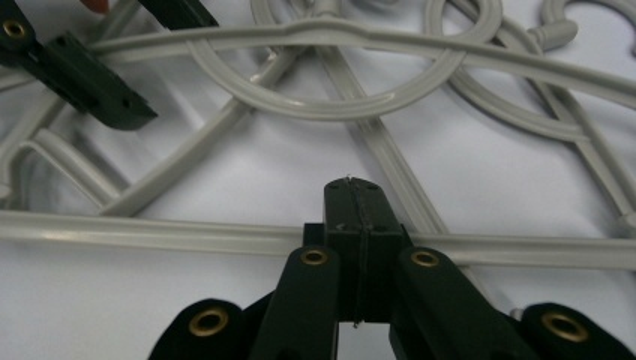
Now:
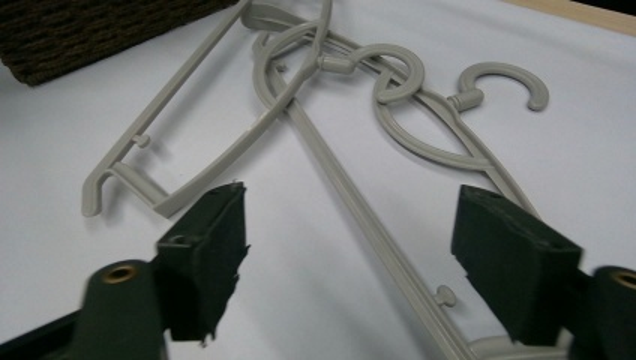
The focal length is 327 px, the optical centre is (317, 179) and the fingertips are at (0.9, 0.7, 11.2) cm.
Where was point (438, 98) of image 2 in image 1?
[516, 29]
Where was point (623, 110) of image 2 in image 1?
out of view
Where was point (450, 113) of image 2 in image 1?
[532, 52]
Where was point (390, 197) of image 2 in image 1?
[447, 169]
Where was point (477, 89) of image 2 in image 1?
[568, 20]
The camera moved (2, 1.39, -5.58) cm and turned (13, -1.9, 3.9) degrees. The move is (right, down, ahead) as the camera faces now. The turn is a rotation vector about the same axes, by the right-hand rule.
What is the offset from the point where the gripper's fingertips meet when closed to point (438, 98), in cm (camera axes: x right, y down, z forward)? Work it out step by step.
Same point in image 1: (516, 29)
Lens distortion: small
Without the rotation = (516, 29) rotated by (-13, 1.9, -3.9) degrees = (507, 97)
Parallax in x = 507 - 438 = 69 px
Pixels from centre = 507 - 317 = 190 px
Depth = (focal length * move right - pixels from centre * move ahead) / parallax = (327 * 2 - 190 * (-5.58)) / 69 = (654 - (-1060.2)) / 69 = 1714.2 / 69 = 24.8 cm
Right of the camera = (x - centre x) * depth / focal length = (438 - 317) * 24.8 / 327 = 9.2 cm
Down from the camera = (y - centre y) * depth / focal length = (98 - 179) * 24.8 / 327 = -6.1 cm
From the fingertips = (right, down, depth) - fingertips = (9.2, -6.1, 24.8) - (0.9, 0.7, 11.2) = (8.3, -6.8, 13.6) cm
If I closed now, would that point be between the fingertips? no
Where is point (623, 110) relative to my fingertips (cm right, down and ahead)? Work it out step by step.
Same point in image 1: out of view, so can't triangulate
Depth by eye: about 23.2 cm
Right of the camera: about 21.9 cm
Down from the camera: about -5.0 cm
From the fingertips = (right, down, depth) - fingertips = (21.9, -5.0, 23.2) - (0.9, 0.7, 11.2) = (21.0, -5.7, 12.0) cm
If I closed now, would that point be between the fingertips? no
